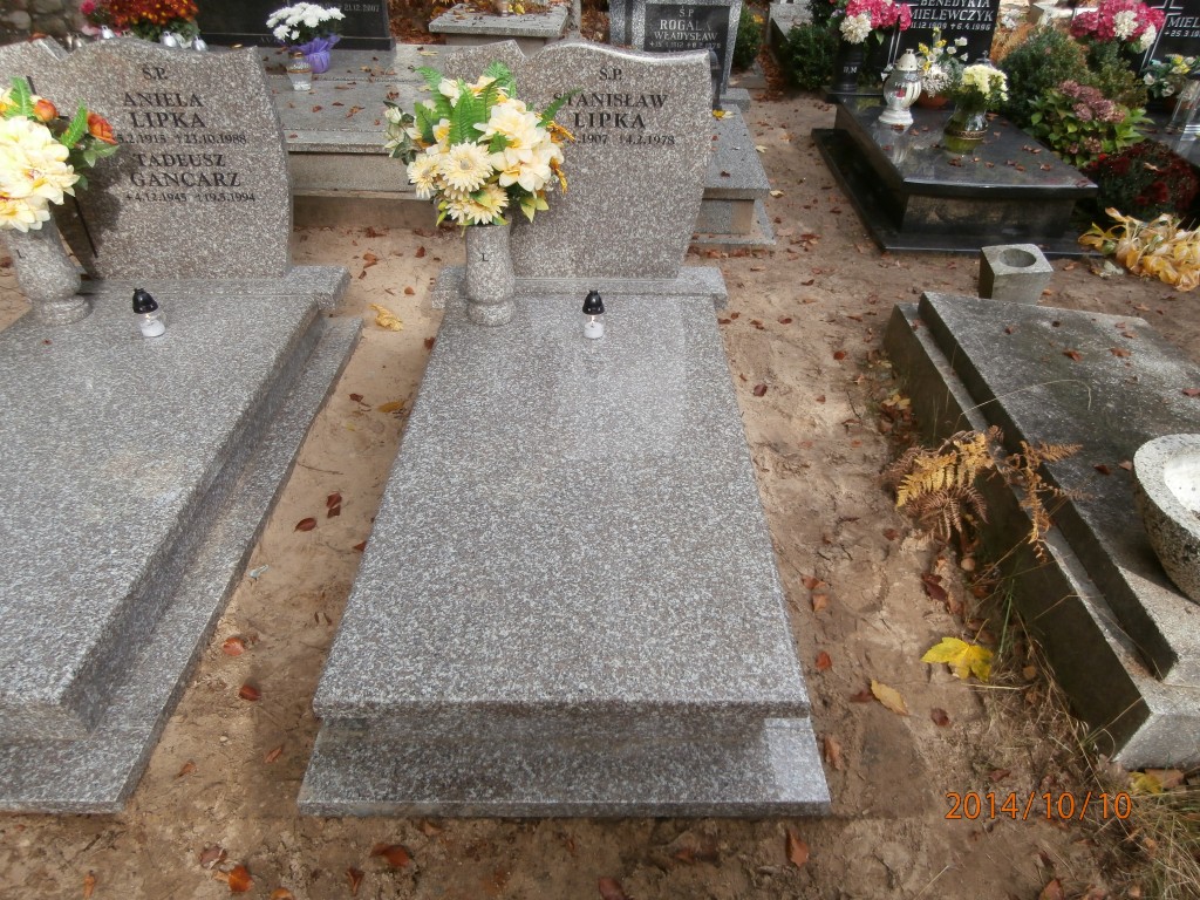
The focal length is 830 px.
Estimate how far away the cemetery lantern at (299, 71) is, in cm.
422.2
